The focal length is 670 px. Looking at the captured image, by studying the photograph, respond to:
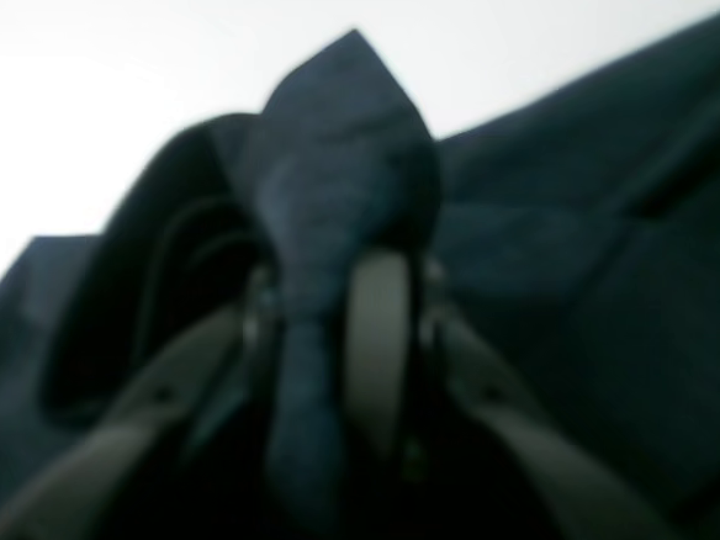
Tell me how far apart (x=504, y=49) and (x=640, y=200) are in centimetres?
6.8

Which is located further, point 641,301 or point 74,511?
point 641,301

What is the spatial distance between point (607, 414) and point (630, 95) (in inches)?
3.61

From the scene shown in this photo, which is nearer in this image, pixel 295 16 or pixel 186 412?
pixel 186 412

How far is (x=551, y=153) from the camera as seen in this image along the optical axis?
7.59 inches

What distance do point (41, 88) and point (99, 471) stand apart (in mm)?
186

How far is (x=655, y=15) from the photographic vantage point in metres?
0.225

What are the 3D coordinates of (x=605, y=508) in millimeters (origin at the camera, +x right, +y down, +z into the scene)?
(25, 24, 66)

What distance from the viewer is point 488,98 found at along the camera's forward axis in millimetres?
216

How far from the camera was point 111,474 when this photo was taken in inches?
2.74

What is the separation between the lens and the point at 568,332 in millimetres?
172

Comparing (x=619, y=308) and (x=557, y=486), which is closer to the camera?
(x=557, y=486)

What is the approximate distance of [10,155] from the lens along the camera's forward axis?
213mm

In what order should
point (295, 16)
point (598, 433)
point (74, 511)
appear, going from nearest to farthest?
1. point (74, 511)
2. point (598, 433)
3. point (295, 16)

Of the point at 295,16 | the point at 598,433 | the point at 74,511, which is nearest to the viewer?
the point at 74,511

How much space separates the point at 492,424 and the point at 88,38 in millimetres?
204

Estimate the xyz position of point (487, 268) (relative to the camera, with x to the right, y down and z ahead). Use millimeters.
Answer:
(33, 0, 180)

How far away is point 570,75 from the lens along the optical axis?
217mm

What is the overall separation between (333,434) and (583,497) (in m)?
0.040

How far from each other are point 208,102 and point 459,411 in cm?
16.2

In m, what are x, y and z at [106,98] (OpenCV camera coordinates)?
(-0.081, -0.054, 0.219)

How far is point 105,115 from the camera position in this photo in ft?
0.711

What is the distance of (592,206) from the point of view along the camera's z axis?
0.610 ft
